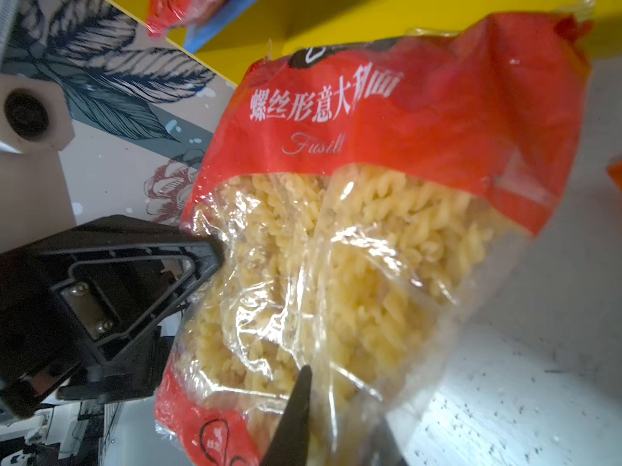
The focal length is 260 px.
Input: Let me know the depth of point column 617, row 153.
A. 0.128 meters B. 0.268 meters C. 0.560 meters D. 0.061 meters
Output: A
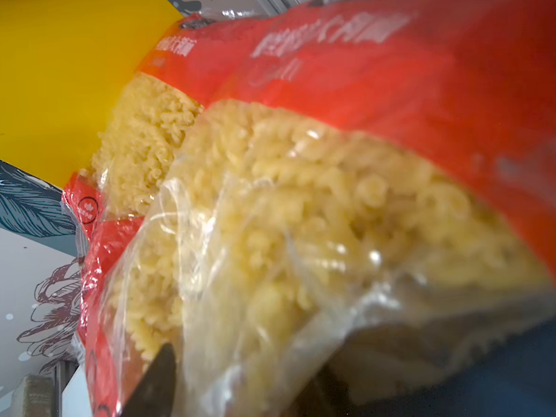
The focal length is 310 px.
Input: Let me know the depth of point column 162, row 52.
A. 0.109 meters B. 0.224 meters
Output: B
